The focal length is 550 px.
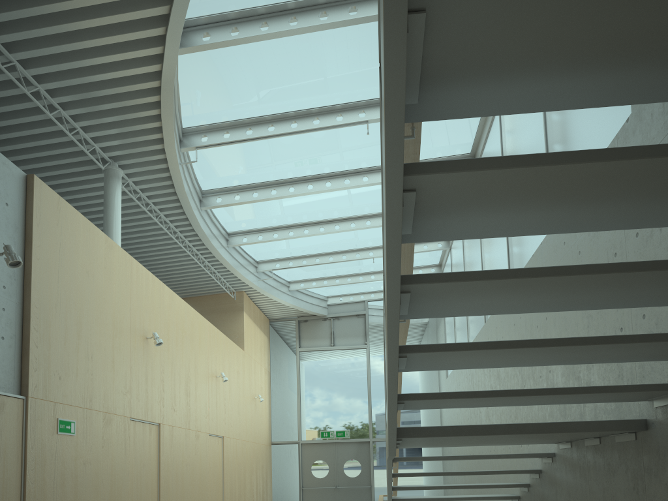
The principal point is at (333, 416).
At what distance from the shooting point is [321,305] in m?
15.5

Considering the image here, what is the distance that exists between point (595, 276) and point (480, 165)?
0.73 metres

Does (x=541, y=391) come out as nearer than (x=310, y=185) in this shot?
Yes

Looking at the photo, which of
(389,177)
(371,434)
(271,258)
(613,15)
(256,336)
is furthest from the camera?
(371,434)

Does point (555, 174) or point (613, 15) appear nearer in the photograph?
point (613, 15)

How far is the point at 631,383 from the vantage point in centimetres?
354

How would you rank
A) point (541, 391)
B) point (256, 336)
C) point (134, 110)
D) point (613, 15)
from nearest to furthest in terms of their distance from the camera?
1. point (613, 15)
2. point (541, 391)
3. point (134, 110)
4. point (256, 336)

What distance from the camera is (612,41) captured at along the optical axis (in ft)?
4.29

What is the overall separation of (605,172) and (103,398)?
574cm

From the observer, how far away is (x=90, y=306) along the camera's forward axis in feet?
19.7

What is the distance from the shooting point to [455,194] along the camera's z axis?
5.57 feet

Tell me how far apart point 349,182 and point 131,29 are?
174 inches

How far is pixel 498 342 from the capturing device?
2481mm

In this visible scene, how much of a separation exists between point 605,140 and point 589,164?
2.88m

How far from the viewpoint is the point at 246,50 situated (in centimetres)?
602

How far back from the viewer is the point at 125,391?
676cm

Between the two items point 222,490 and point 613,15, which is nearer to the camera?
point 613,15

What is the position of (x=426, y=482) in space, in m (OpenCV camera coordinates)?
(2.51, 1.79, 15.05)

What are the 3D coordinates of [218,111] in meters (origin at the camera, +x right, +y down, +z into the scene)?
(-1.46, -3.85, 7.01)

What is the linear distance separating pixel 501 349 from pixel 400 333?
1.74 metres

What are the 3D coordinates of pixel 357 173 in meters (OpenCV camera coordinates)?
(0.38, -3.88, 8.87)

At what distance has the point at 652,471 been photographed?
10.8 feet

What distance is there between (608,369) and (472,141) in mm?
5864
